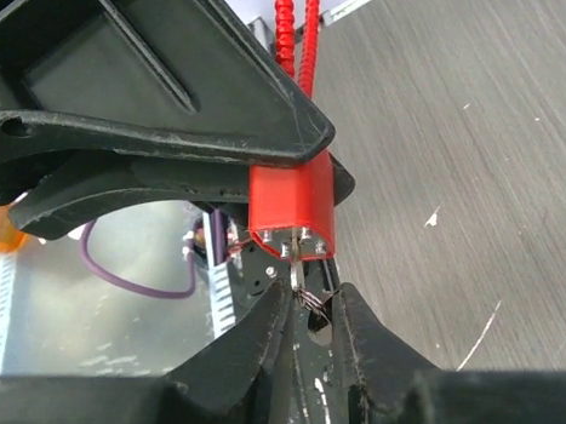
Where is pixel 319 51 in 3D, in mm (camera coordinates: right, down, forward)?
(46, -197, 647)

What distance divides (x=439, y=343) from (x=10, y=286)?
623mm

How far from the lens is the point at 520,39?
494mm

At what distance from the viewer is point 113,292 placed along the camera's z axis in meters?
0.643

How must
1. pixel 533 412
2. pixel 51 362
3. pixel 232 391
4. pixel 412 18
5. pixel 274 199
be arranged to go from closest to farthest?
pixel 533 412, pixel 232 391, pixel 274 199, pixel 412 18, pixel 51 362

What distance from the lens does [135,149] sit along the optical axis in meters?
0.142

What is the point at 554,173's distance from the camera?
41.5 centimetres

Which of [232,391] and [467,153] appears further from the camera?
[467,153]

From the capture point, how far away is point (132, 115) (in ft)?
0.462

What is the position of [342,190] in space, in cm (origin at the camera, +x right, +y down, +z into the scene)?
(1.9, -0.7, 16.4)

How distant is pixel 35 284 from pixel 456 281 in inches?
22.64

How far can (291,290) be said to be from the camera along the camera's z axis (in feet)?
0.441

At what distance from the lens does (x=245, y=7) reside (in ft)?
2.384

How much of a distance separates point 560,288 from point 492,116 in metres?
0.175

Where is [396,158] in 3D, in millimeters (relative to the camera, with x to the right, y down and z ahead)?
(113, -53, 510)

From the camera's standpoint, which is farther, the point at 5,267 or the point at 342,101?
the point at 5,267

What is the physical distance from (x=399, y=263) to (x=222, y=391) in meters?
0.400

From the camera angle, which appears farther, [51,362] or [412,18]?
[51,362]

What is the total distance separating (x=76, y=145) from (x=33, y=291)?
0.664 metres

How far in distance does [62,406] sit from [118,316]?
2.035ft

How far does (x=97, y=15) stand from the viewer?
0.492 ft

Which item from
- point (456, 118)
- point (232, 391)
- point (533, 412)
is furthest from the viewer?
point (456, 118)

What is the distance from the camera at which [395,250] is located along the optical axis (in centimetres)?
46.4
